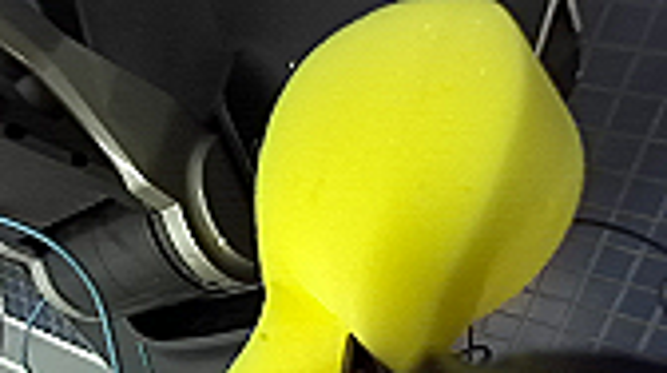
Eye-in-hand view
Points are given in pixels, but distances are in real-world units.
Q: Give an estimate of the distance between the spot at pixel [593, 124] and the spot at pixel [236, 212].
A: approx. 50.4 centimeters
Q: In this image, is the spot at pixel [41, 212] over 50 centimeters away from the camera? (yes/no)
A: no
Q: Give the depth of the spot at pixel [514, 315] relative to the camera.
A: approx. 58.4 centimeters
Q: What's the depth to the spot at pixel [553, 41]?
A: approx. 22.0 centimeters
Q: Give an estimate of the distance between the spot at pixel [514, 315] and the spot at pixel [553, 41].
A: approx. 50.7 centimeters
